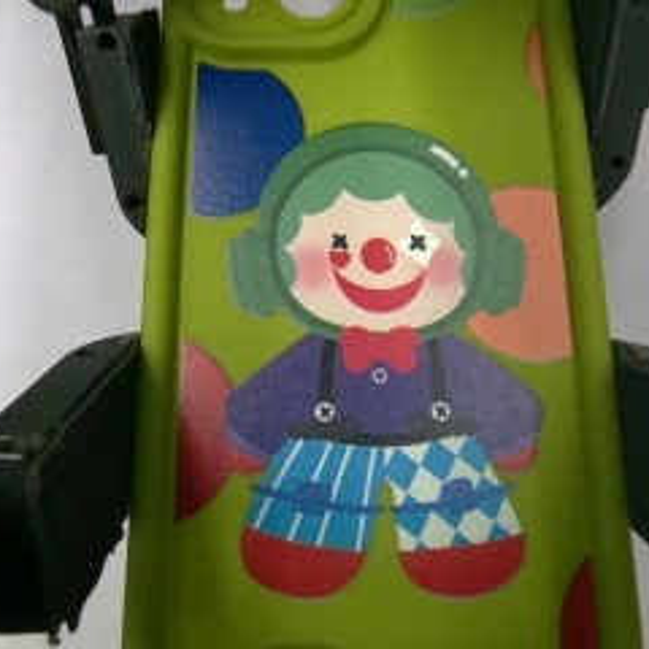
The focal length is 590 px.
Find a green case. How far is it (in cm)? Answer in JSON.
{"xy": [379, 479], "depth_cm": 7.9}
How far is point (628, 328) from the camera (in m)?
0.175
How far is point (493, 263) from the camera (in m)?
0.085
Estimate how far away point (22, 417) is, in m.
0.063
